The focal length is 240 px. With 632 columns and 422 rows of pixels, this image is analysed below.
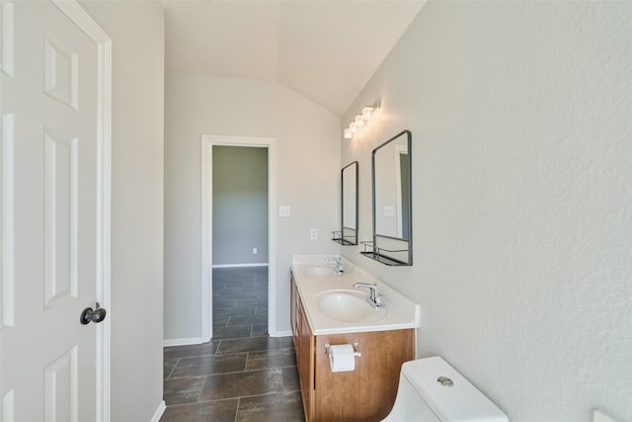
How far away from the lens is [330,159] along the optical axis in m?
2.71

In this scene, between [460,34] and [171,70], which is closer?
[460,34]

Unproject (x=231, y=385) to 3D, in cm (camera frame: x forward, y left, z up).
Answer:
(188, 66, -136)

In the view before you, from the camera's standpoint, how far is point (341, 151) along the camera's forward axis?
2707 mm

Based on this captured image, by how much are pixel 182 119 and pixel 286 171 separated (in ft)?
3.83

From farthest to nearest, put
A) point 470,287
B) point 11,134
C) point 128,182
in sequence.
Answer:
point 128,182 → point 470,287 → point 11,134

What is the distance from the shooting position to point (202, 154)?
97.5 inches

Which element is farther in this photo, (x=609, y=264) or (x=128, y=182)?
(x=128, y=182)

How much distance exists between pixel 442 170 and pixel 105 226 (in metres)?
1.52

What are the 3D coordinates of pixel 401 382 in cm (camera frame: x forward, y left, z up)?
(98, -35, -70)

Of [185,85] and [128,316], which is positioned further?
[185,85]

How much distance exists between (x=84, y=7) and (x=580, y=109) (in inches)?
65.4

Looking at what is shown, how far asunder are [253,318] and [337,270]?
4.68 ft

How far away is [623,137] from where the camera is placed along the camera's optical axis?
513 mm

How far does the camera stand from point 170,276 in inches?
95.3

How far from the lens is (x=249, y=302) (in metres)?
3.55

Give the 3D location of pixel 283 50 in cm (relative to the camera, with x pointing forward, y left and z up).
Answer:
(208, 28, 137)

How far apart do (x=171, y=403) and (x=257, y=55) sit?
285 centimetres

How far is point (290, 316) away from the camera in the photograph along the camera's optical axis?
100 inches

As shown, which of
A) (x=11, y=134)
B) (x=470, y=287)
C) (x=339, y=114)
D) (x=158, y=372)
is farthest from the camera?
(x=339, y=114)

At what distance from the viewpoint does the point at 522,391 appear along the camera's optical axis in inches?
28.0

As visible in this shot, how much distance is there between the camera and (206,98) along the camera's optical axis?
98.5 inches

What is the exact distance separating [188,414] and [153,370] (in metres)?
0.41
